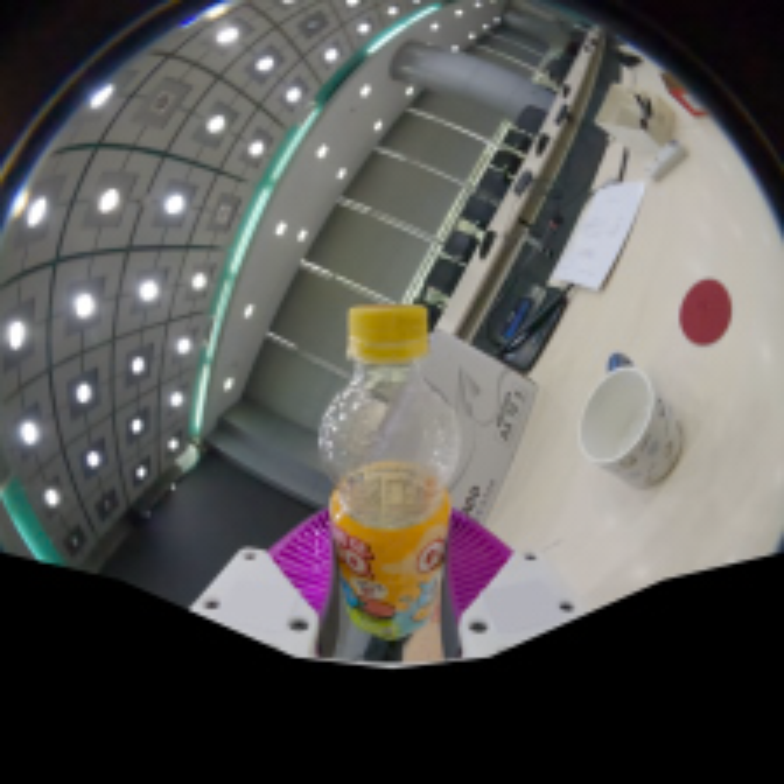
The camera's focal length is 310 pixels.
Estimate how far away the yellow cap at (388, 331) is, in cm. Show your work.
True size ≈ 1.7 cm
Endpoints: (388, 306), (388, 362)
Size in pixels = 362 - 306 = 56 px
Distance = focal length × true size / size in pixels = 310 × 1.7 / 56 = 9.4 cm
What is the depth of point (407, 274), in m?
4.92
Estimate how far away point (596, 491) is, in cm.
27.4
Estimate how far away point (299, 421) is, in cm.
542.8
